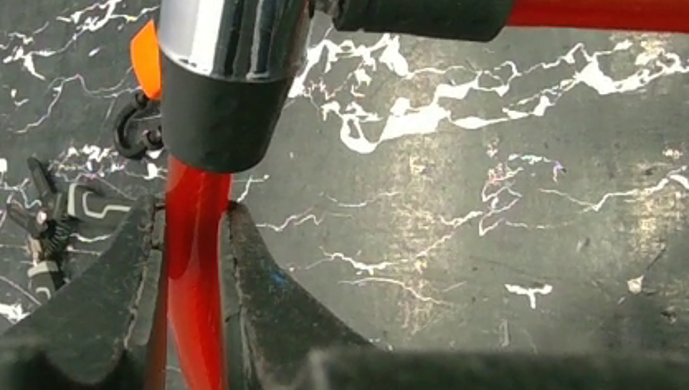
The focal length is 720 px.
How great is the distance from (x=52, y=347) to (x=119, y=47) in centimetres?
39.3

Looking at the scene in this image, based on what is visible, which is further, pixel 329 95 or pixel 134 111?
pixel 134 111

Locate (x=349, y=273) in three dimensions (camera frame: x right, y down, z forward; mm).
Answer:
(1, 33, 320)

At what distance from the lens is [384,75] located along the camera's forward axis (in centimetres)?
32.5

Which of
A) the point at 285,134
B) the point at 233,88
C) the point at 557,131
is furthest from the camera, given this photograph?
the point at 285,134

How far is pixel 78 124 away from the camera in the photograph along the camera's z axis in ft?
1.45

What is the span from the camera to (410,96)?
0.32 m

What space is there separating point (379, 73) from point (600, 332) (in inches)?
5.35

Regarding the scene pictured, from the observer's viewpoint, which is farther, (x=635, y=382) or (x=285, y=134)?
(x=285, y=134)

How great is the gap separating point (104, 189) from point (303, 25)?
13.21 inches

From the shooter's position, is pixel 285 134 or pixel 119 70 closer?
pixel 285 134

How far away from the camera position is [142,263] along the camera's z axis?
101mm

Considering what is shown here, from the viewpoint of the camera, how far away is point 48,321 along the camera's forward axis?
3.10 inches

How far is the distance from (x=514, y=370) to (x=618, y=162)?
25.0cm

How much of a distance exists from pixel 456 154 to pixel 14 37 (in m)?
0.38

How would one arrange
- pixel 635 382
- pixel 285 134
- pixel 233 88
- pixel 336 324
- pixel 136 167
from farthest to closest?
1. pixel 136 167
2. pixel 285 134
3. pixel 233 88
4. pixel 336 324
5. pixel 635 382

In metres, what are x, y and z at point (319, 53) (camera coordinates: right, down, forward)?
(-0.013, -0.068, 0.345)

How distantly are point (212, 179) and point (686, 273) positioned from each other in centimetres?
18.5

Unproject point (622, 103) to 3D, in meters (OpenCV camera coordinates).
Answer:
(0.096, -0.033, 0.272)

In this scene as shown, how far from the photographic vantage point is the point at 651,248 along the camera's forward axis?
0.26 m

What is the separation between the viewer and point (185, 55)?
110 mm

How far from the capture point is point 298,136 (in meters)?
0.34

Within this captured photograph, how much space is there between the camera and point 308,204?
1.105ft
